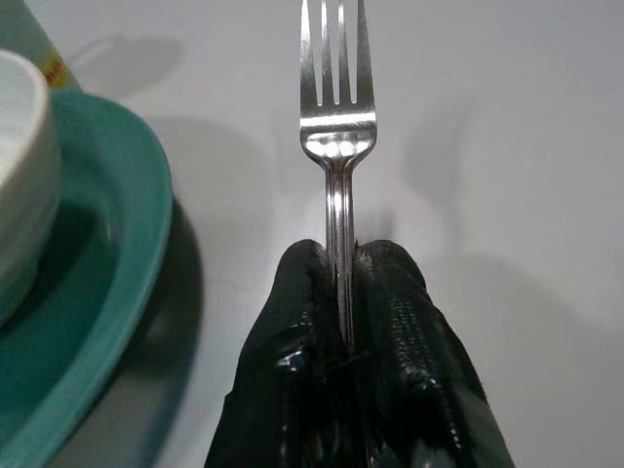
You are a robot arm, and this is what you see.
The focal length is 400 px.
Prompt: i need the depth for the fork located at column 337, row 137
Reply in plain English.
Response: The estimated depth of the fork located at column 337, row 137 from the camera is 11.5 cm.

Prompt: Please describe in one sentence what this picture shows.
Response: A black gripper holds a silver fork above a pale surface, with a pale bowl on a teal plate partly visible at the left.

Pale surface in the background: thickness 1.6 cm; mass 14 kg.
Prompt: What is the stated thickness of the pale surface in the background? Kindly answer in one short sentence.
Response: The stated thickness of the pale surface is 1.6 cm.

Prompt: Is it the case that pixel column 285, row 354 lies farther from the camera than pixel column 571, row 275?
Response: no

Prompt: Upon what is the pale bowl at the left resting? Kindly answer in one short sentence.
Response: The pale bowl is resting on a teal plate.

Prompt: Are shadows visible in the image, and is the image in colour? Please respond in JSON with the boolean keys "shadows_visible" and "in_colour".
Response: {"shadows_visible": true, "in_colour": true}

Prompt: How far is pixel column 313, row 115 from where the picture was taken? Reply in plain English.
Response: From where the picture was taken, pixel column 313, row 115 is about 11.8 cm away.

